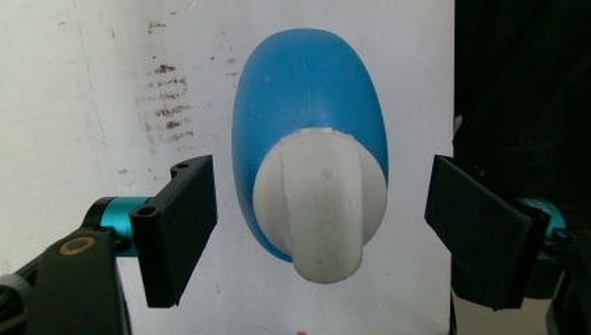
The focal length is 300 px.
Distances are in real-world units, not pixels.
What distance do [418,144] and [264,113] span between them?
0.222 meters

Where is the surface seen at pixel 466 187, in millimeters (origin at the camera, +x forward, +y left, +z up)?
(85, -48, -6)

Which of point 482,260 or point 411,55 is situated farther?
point 411,55

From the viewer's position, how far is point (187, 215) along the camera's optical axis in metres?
0.083

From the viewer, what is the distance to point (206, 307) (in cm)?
28.9

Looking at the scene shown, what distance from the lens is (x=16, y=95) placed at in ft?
0.814

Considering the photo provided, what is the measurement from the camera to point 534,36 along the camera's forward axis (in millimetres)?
256

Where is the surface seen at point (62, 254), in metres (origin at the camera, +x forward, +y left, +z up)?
(0.061, 0.048, -0.018)

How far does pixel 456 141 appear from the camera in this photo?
1.062 feet

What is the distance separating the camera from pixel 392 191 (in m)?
0.271

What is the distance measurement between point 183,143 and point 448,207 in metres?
0.221

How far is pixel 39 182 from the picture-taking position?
0.262 meters

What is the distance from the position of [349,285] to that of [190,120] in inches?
8.22

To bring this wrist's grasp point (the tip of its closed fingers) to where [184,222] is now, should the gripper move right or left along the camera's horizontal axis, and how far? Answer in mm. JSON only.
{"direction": "left", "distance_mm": 40}

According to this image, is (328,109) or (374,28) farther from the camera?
(374,28)

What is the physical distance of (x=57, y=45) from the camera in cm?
24.2

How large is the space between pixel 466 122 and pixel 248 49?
8.98 inches

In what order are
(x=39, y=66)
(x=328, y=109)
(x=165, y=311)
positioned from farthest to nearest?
(x=165, y=311) → (x=39, y=66) → (x=328, y=109)

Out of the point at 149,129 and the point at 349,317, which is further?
the point at 349,317

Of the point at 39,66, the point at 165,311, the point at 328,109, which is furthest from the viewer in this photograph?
the point at 165,311

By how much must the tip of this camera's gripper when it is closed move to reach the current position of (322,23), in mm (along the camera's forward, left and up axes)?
(130, -12, 124)

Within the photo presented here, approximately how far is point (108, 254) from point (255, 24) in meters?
0.224

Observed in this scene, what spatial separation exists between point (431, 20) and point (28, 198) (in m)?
0.377

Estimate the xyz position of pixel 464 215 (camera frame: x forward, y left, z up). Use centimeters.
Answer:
(8.5, -4.8, -1.4)

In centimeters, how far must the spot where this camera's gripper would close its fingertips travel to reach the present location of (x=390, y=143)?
16.9

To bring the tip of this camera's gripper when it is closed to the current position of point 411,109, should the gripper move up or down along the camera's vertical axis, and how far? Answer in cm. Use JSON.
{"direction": "up", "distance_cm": 5.7}

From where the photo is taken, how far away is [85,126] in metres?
0.254
